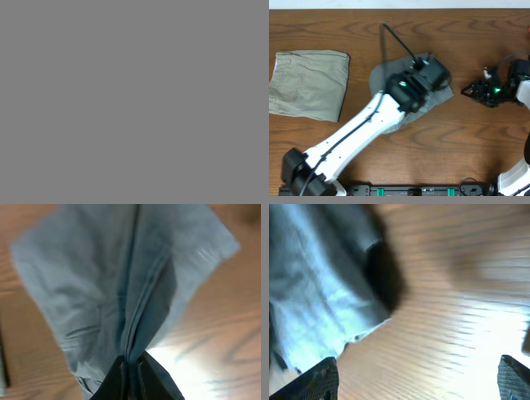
### distance camera the grey cloth located at (296, 269)
16.6 cm

### distance camera pixel (281, 286)
18.2 cm

### distance camera pixel (424, 221)
11.8 cm

### distance camera pixel (427, 222)
11.6 cm

### distance camera pixel (465, 273)
10.9 cm

### distance camera pixel (464, 244)
10.5 cm

### How far off is pixel (353, 322) from whoever took this picture?
14.8 cm

### Estimate how far from the lens pixel (478, 383) is.
12.2 cm

